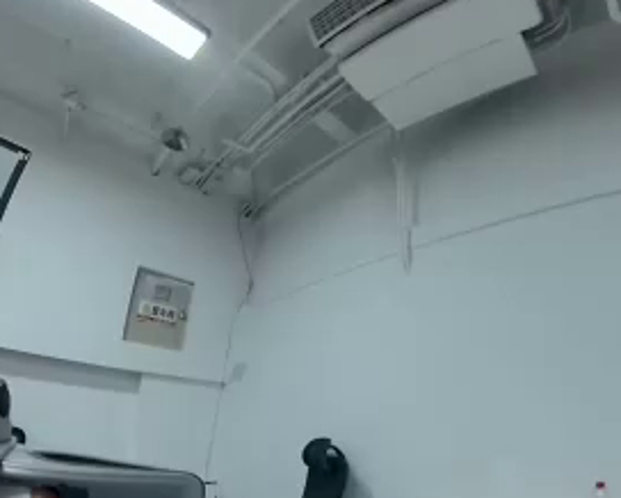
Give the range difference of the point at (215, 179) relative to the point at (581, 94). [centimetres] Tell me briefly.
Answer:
That's about 174 cm.
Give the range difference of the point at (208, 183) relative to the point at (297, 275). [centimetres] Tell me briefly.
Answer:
That's about 56 cm.
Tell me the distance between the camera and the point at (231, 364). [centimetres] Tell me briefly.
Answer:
About 293 cm.
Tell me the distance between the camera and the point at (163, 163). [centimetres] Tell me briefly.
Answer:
Approximately 301 cm.
